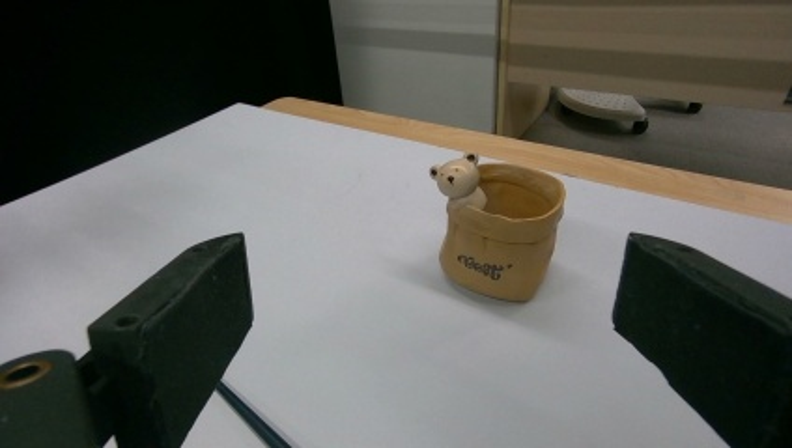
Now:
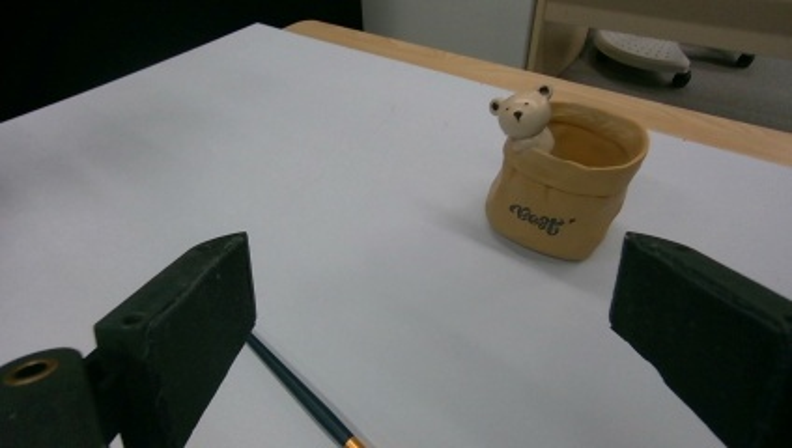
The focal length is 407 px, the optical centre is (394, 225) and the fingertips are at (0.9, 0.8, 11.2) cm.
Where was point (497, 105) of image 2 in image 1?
[436, 171]
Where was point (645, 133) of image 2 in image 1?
[562, 186]
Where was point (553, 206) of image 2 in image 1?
[492, 254]
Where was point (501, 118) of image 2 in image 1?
[439, 182]
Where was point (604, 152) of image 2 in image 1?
[535, 204]
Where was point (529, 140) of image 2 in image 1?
[464, 199]
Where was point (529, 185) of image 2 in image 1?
[470, 238]
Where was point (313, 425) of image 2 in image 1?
out of view
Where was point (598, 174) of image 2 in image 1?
[523, 224]
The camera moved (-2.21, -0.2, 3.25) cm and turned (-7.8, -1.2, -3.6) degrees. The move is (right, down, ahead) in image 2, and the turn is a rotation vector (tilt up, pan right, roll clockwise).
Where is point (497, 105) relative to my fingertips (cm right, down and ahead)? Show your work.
Same point in image 1: (436, 171)
Lens distortion: small
With the camera's turn undone = (436, 171) rotated by (7.8, 1.2, 3.6) degrees = (451, 116)
Parallax in x = 451 - 497 = -46 px
Pixels from centre = 451 - 394 = 57 px
Depth = (focal length * move right - pixels from centre * move ahead) / parallax = (407 * (-2.21) - 57 * 3.25) / (-46) = (-899.47 - 185.25) / (-46) = -1084.72 / (-46) = 23.6 cm
Right of the camera = (x - centre x) * depth / focal length = (497 - 394) * 23.6 / 407 = 6.0 cm
Down from the camera = (y - centre y) * depth / focal length = (105 - 225) * 23.6 / 407 = -7.0 cm
From the fingertips = (right, down, depth) - fingertips = (6.0, -7.0, 23.6) - (0.9, 0.8, 11.2) = (5.1, -7.8, 12.4) cm
Between the fingers? no
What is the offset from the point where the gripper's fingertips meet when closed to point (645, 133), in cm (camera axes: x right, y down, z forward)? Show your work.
Same point in image 1: (562, 186)
Lens distortion: small
With the camera's turn undone = (562, 186) rotated by (7.8, 1.2, 3.6) degrees = (580, 140)
Parallax in x = 580 - 645 = -65 px
Pixels from centre = 580 - 394 = 186 px
Depth = (focal length * move right - pixels from centre * move ahead) / parallax = (407 * (-2.21) - 186 * 3.25) / (-65) = (-899.47 - 604.5) / (-65) = -1503.97 / (-65) = 23.1 cm
Right of the camera ≈ 14.4 cm
Down from the camera ≈ -5.3 cm
From the fingertips = (right, down, depth) - fingertips = (14.4, -5.3, 23.1) - (0.9, 0.8, 11.2) = (13.5, -6.1, 11.9) cm
Between the fingers? no
